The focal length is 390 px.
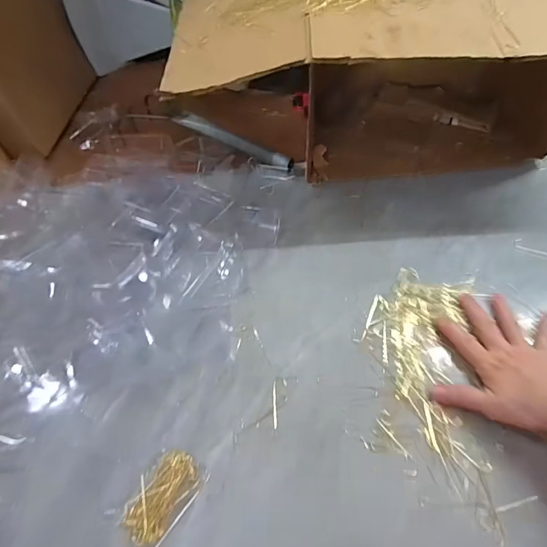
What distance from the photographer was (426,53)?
1.274ft

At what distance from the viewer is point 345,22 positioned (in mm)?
430

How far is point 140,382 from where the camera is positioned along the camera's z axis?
0.439 meters

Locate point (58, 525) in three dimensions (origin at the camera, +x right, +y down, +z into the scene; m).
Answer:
(-0.187, 0.224, 0.371)

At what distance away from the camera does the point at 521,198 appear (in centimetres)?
52.0

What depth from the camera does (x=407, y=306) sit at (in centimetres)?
43.9

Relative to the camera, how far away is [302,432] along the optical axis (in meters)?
0.380

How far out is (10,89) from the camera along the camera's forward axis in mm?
681

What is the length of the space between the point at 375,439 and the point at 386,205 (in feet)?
1.040

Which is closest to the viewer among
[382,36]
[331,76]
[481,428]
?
[481,428]

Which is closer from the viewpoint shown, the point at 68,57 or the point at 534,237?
the point at 534,237

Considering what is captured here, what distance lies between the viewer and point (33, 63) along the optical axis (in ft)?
2.374

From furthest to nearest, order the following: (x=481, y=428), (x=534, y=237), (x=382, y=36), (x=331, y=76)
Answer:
(x=331, y=76)
(x=534, y=237)
(x=382, y=36)
(x=481, y=428)

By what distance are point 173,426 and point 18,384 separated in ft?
0.542

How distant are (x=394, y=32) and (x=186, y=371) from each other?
432mm

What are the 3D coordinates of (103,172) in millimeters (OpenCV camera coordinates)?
(-227, -137, 580)

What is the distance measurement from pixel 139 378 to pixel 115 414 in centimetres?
4.1

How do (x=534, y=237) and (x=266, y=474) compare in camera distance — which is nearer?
(x=266, y=474)

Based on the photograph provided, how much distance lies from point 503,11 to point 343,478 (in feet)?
1.746

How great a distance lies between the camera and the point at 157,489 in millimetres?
361

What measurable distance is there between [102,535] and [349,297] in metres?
0.328

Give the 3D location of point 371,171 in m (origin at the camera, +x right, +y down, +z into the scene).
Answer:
(0.150, -0.153, 0.582)
